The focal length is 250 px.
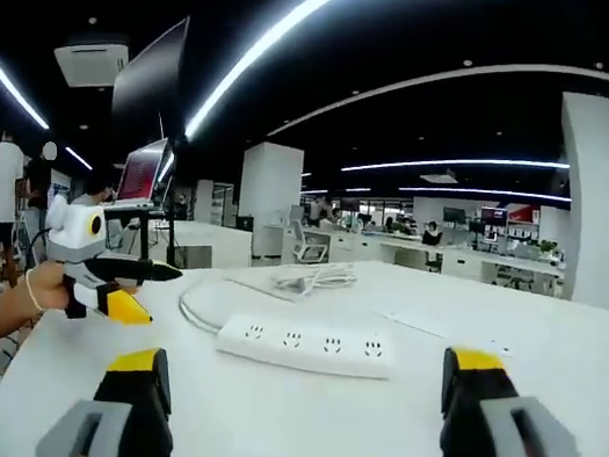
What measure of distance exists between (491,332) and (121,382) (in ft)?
1.65

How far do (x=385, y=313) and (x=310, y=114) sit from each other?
12.736 feet

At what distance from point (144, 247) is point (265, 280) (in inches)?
25.35

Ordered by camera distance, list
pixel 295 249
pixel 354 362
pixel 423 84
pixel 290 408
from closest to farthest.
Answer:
pixel 290 408 → pixel 354 362 → pixel 423 84 → pixel 295 249

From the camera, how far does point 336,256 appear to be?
3.12 m

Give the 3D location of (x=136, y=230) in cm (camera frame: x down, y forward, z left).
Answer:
(-1.3, 169.6, 139.5)

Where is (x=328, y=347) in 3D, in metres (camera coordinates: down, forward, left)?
(0.128, 0.242, -0.026)

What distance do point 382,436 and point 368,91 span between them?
344.8cm

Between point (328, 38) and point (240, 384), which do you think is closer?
point (240, 384)

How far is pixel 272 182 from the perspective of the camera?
15.109ft

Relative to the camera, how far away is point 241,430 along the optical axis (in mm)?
143

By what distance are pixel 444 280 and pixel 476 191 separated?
500.9 cm

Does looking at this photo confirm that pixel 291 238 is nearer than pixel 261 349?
No

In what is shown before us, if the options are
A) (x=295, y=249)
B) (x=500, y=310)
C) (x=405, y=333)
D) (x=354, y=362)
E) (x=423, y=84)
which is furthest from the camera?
(x=295, y=249)

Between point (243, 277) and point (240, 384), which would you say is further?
point (243, 277)

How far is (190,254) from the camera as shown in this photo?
2.11 meters

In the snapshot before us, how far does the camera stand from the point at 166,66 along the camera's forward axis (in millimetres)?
607

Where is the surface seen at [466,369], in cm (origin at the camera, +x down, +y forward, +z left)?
(5.7, 7.2, -6.8)

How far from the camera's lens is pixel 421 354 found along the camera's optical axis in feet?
0.90

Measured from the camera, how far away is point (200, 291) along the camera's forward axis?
47.8 centimetres

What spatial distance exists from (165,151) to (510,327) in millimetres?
1114

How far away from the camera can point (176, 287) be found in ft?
1.59

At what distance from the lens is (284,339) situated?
0.25 metres
